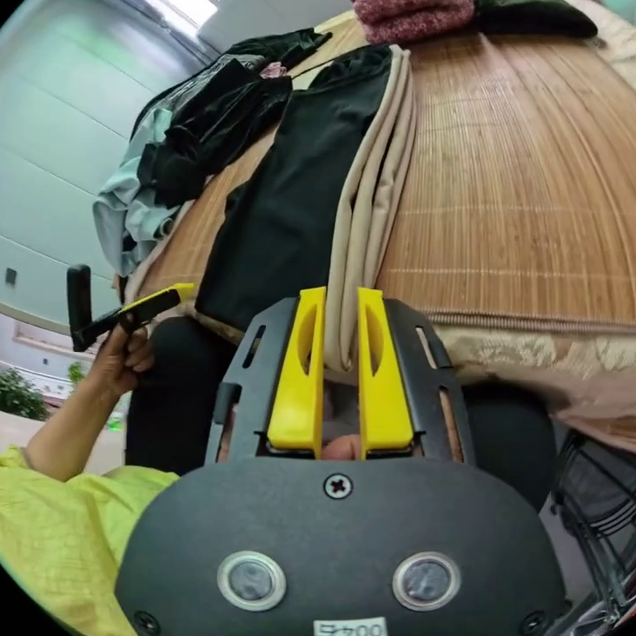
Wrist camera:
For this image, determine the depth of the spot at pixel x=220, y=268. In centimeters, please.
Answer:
35.8
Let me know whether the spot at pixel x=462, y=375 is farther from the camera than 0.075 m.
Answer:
Yes
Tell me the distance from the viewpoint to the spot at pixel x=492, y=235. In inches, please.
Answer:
6.4
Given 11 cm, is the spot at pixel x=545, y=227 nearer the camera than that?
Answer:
No
